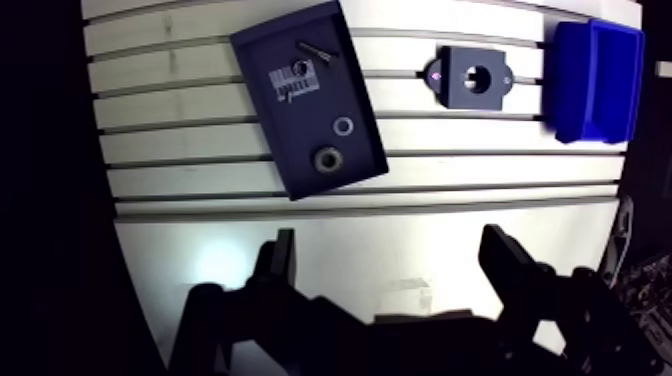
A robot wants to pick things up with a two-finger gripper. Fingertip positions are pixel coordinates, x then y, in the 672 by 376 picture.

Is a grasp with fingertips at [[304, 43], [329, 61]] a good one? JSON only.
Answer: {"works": false, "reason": "too_narrow"}

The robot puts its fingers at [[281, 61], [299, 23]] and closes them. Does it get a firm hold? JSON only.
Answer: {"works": false, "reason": "misses"}

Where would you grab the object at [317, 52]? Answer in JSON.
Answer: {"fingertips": [[310, 66], [323, 39]]}

